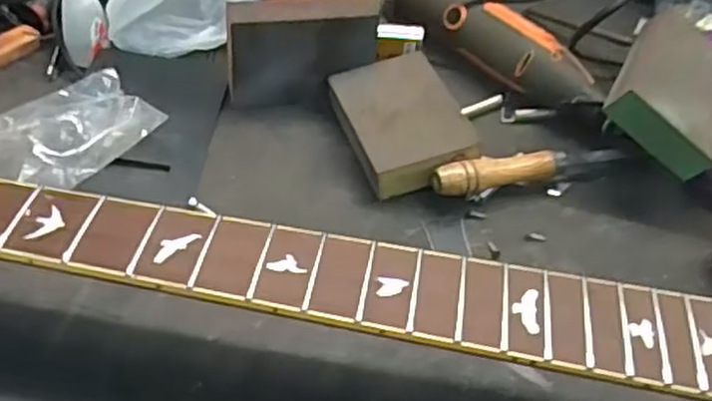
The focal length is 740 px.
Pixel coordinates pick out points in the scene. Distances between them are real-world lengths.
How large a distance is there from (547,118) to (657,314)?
21.6 centimetres

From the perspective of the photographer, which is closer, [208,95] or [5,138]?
[5,138]

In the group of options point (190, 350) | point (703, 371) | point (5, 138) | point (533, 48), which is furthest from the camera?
point (533, 48)

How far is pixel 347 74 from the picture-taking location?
51.1 cm

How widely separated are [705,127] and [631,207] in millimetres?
70

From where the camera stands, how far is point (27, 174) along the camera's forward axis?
448 millimetres

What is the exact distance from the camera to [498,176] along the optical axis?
0.457m

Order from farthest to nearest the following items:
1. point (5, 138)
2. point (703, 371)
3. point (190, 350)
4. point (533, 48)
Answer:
point (533, 48), point (5, 138), point (190, 350), point (703, 371)

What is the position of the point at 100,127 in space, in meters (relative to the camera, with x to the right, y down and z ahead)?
(-0.160, -0.046, 0.465)

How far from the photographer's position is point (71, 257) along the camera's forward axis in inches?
13.20

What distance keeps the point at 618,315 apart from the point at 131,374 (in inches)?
9.26

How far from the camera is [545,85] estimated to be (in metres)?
0.518

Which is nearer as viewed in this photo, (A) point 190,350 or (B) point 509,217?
(A) point 190,350

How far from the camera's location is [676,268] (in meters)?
0.443

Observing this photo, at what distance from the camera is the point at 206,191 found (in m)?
0.458

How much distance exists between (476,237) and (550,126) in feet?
0.401

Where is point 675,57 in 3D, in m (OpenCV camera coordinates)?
(0.208, -0.093, 0.483)

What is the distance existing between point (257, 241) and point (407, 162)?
14.0 cm

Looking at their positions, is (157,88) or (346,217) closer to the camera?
(346,217)

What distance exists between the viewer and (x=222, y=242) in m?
0.347

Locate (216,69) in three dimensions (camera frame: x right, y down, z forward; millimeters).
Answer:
(-103, -97, 548)

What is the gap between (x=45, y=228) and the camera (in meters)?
0.345

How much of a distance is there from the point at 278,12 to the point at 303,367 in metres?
0.232
